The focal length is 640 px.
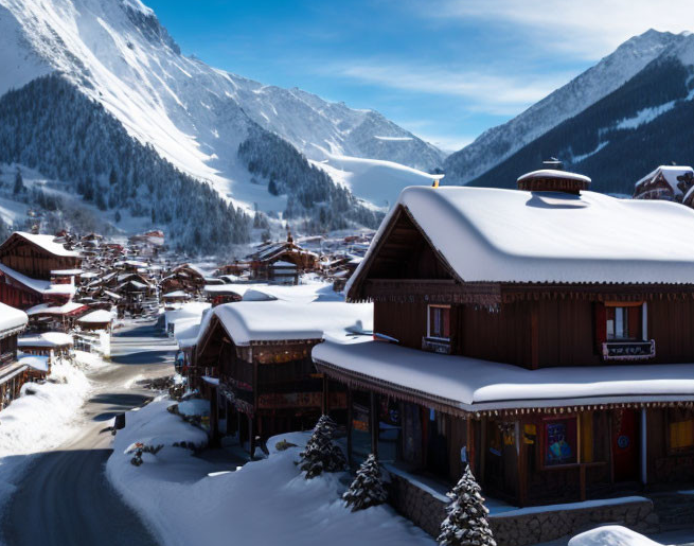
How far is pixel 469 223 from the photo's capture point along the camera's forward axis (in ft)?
60.1

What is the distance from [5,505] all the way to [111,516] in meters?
4.54

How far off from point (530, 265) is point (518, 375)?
9.44 ft

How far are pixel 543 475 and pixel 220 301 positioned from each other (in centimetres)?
3883

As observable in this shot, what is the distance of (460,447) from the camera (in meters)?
19.2

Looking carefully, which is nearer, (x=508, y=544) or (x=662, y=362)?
(x=508, y=544)

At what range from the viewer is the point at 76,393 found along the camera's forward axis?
1826 inches

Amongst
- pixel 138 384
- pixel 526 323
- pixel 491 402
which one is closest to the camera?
pixel 491 402

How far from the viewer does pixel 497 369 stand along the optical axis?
1724 cm

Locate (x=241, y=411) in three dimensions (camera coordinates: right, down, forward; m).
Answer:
(-5.28, 6.92, 31.87)

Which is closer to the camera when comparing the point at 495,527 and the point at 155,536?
the point at 495,527

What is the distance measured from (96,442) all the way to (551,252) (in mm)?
26888

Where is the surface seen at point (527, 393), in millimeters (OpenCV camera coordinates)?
(4332, 2908, 15403)

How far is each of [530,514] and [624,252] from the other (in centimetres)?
780

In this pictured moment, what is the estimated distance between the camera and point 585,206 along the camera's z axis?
861 inches

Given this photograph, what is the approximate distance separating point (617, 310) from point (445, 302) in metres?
5.16

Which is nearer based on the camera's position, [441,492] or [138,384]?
[441,492]

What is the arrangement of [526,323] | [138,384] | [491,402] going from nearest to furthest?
1. [491,402]
2. [526,323]
3. [138,384]

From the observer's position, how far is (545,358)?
58.6 ft

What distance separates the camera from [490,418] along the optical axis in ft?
60.2

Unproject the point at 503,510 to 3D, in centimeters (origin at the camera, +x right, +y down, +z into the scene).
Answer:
(392, 594, 1600)

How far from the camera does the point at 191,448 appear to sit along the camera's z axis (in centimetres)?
3040

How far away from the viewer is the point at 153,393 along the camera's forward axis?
159 ft
